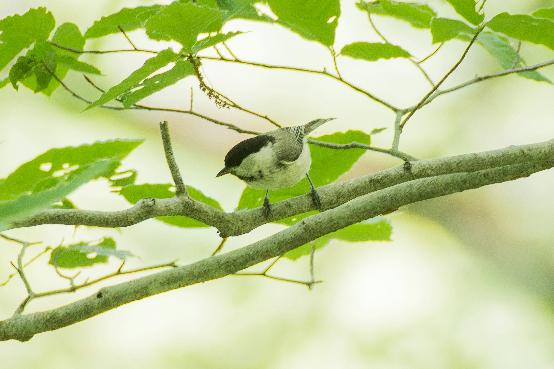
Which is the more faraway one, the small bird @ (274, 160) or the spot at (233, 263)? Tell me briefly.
Farther: the small bird @ (274, 160)
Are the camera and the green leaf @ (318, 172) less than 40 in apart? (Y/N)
Y.
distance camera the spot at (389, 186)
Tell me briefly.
Roughly 14.1 in.
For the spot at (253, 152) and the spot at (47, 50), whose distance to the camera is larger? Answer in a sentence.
The spot at (253, 152) is more distant.
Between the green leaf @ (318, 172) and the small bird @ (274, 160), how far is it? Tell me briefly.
2.3 in or so.
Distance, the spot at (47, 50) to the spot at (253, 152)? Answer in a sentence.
My estimate is 6.8 in.
